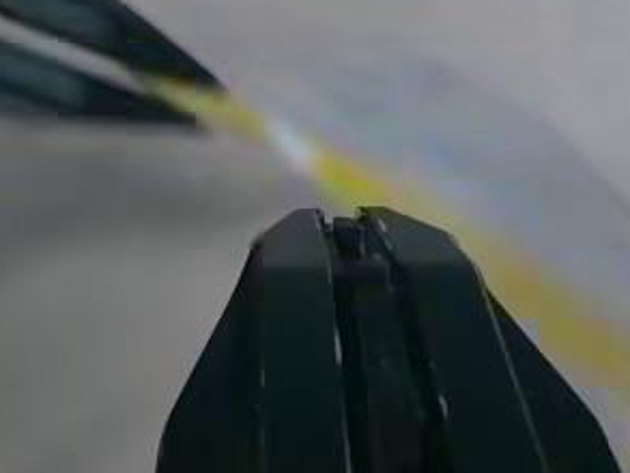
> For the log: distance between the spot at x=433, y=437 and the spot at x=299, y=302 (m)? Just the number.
0.016
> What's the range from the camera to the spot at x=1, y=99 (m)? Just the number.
0.194
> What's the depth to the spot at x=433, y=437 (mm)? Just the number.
64
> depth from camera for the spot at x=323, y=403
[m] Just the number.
0.064
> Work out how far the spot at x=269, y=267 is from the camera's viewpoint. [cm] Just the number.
7.6
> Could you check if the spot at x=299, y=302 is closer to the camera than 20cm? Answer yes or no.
yes
